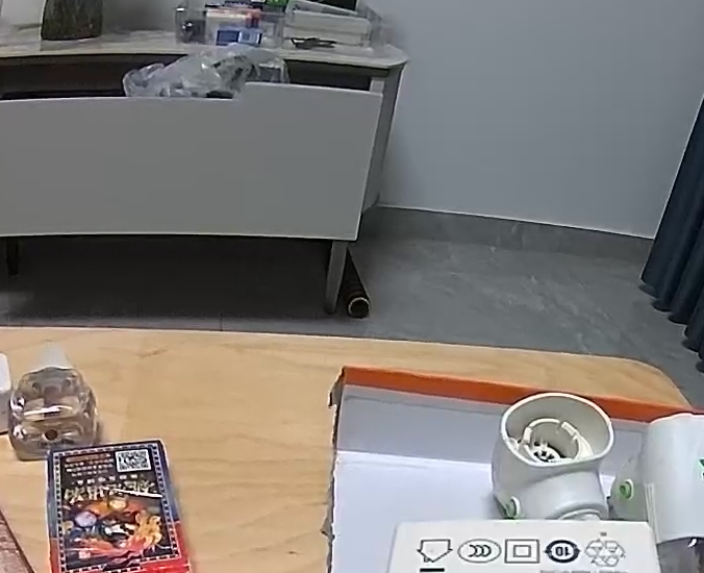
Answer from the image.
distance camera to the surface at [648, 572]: 13.6 centimetres
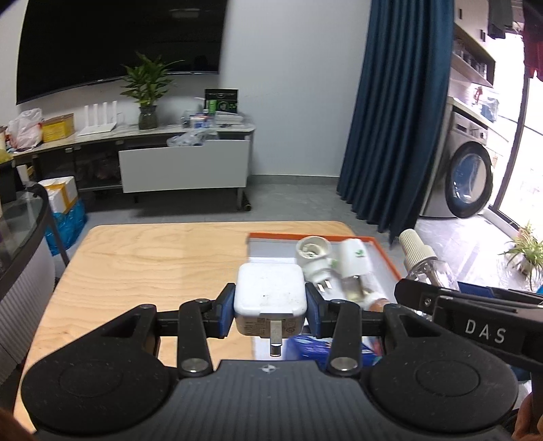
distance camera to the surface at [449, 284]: 14.1 centimetres
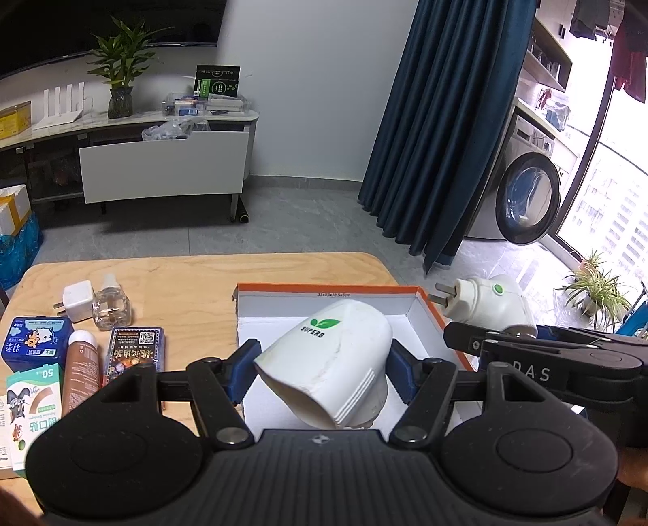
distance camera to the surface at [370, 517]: 3.8 centimetres
